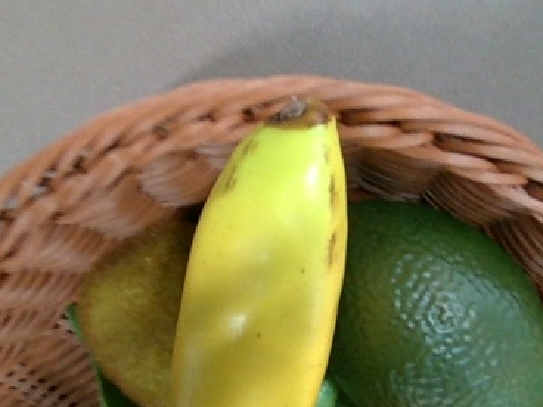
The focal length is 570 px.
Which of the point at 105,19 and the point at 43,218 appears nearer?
the point at 43,218

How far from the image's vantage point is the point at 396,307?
14.5 cm

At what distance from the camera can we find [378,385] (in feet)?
0.493

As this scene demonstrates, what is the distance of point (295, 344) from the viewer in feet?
0.416

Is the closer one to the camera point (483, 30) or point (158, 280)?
point (158, 280)

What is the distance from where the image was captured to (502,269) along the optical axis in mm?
152

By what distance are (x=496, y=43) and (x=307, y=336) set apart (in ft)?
0.426

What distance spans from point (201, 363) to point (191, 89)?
65 millimetres

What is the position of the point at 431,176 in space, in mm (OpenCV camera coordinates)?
(44, -7, 157)

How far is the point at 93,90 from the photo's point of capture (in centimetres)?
20.3

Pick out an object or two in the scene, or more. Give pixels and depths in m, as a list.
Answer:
- banana (256, 347): 0.126 m

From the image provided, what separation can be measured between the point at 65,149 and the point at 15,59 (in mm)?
80

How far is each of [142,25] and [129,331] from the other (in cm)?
10.4

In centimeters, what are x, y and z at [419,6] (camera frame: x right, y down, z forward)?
(5.0, -6.6, 19.5)

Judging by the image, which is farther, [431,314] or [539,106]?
[539,106]

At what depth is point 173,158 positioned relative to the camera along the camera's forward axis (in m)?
0.144

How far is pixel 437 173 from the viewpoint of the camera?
152 millimetres

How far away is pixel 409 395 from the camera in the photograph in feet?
0.483
